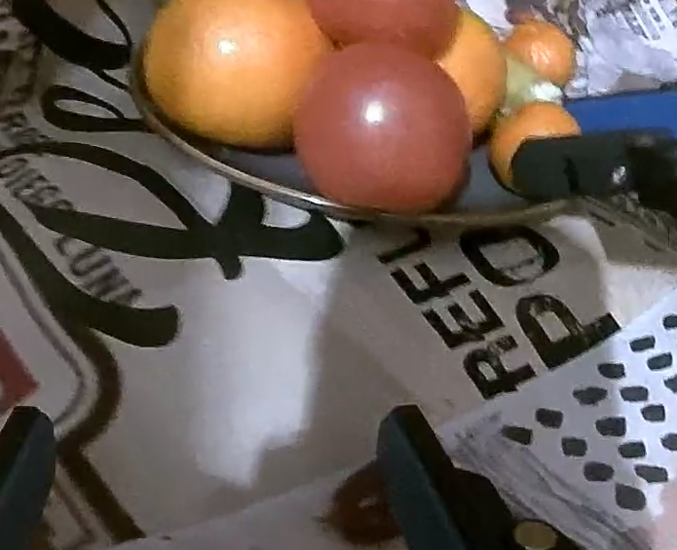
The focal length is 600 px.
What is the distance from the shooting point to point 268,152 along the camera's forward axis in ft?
0.622

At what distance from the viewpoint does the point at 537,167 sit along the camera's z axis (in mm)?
179

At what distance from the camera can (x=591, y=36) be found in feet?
1.340

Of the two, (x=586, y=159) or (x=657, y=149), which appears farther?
(x=586, y=159)

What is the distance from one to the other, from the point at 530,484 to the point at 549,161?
0.308ft

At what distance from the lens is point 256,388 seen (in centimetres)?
15.2

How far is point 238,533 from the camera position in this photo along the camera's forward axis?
0.412 ft

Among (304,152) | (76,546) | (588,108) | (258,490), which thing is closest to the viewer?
(76,546)

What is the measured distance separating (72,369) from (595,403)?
15.4 centimetres

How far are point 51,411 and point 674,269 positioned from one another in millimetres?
233

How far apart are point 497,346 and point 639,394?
0.180 feet

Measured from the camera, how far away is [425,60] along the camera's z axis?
0.506 feet

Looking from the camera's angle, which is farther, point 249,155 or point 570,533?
point 249,155

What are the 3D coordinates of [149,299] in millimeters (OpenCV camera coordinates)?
(-53, 7, 163)

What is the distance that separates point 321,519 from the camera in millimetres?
132

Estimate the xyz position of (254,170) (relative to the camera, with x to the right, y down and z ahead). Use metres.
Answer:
(-0.025, -0.031, 0.176)

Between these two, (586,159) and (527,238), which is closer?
(586,159)

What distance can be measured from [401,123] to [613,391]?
0.360 feet

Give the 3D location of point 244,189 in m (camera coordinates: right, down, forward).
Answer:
(-0.031, -0.029, 0.200)

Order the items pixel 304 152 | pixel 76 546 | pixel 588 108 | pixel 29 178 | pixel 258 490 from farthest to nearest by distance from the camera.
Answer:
1. pixel 588 108
2. pixel 29 178
3. pixel 304 152
4. pixel 258 490
5. pixel 76 546

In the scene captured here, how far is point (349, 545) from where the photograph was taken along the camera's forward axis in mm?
128

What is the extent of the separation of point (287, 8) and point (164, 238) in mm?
82

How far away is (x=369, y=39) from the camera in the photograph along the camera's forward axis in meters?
0.156
